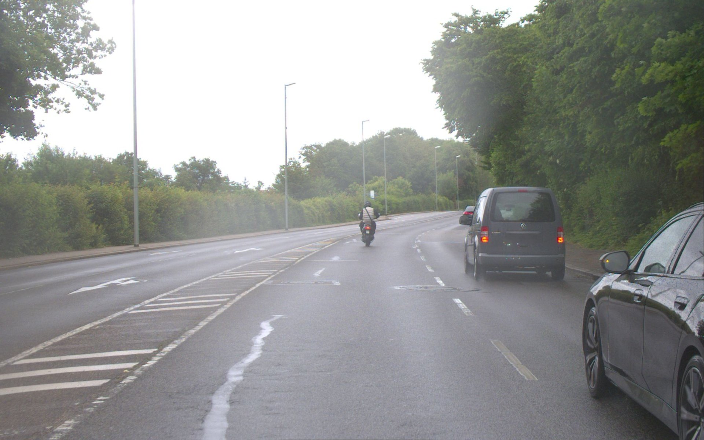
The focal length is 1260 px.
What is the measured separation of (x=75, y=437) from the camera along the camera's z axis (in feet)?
24.8

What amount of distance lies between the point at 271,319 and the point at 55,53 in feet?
71.3

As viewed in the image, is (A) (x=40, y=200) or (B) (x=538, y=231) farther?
(A) (x=40, y=200)

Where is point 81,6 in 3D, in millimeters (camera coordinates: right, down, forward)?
(-8072, -6264, 37855)

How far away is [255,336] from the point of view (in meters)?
13.2

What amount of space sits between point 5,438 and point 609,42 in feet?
72.5

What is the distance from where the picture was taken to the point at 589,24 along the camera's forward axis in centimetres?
3076

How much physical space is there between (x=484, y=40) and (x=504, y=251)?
30051 millimetres

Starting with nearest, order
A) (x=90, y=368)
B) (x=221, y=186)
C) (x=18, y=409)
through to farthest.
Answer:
1. (x=18, y=409)
2. (x=90, y=368)
3. (x=221, y=186)

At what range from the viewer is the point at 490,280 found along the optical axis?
22.0m

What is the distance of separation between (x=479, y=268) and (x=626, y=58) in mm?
6121

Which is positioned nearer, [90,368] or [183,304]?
[90,368]

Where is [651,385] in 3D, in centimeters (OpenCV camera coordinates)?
(189, 106, 785)

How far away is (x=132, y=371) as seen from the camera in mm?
10155

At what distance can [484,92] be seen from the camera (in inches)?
2069

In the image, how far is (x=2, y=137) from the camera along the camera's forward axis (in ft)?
141

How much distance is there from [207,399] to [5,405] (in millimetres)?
1383

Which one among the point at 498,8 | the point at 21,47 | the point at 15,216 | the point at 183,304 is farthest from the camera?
the point at 498,8

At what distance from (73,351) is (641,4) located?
13.8 metres

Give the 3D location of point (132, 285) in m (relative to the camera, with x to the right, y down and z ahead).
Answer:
(-3.59, 1.14, 20.81)

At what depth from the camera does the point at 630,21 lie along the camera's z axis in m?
23.4

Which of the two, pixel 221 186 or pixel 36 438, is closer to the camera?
pixel 36 438

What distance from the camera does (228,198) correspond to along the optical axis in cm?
7405
